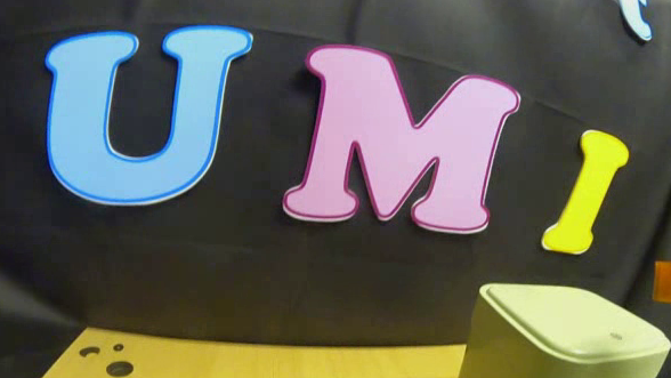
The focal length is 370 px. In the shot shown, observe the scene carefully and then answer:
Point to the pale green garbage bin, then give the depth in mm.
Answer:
(556, 368), 236 mm

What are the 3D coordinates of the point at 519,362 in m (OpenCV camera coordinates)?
(0.176, 0.179, 0.277)

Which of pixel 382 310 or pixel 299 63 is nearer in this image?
pixel 299 63

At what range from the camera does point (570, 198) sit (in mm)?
632

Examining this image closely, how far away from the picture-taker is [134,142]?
1.608 feet

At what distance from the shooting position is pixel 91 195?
488 mm

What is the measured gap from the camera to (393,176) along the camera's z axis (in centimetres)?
57.5

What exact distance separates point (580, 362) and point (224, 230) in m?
0.519

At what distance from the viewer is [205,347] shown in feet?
2.075

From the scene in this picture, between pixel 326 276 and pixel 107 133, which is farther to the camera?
pixel 326 276

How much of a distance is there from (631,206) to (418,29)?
657 mm

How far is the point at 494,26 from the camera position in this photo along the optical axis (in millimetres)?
545

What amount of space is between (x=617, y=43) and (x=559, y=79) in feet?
0.799

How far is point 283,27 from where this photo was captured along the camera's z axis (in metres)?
0.505

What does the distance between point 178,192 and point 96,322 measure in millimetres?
396

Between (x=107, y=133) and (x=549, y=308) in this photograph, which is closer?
(x=549, y=308)

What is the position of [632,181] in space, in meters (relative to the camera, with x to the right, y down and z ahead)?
(0.679, -0.068, 0.651)

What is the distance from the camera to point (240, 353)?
2.063 feet
